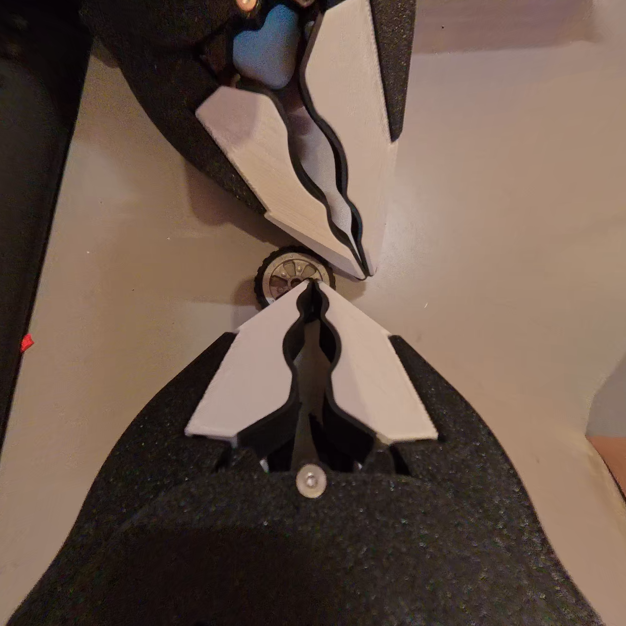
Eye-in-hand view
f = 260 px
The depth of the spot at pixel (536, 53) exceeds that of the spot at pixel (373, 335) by 10.8 centimetres.
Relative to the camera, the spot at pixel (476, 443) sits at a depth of 6.2 centimetres.
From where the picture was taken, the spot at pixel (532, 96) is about 19.5 centimetres away.
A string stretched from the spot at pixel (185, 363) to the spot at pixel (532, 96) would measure 30.4 centimetres.
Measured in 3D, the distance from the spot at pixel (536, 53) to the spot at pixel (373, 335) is 28.0 centimetres.
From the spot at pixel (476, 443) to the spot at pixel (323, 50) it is 12.0 centimetres.
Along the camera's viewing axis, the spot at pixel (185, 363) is 14.4 centimetres out.
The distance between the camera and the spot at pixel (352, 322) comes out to 10.3 centimetres.
